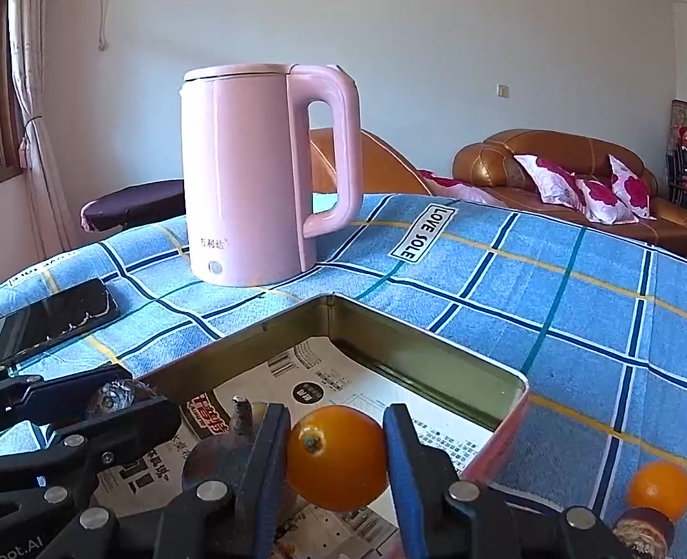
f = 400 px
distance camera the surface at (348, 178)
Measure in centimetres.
35.7 centimetres from the camera.
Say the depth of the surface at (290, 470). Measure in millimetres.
About 104 millimetres.
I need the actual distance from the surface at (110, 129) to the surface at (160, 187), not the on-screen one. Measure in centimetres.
Just about 52.5 centimetres.
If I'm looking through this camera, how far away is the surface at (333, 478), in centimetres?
It's about 10.0 centimetres away.
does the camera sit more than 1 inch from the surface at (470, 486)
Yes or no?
Yes
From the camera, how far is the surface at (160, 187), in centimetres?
Close to 186.9 centimetres.
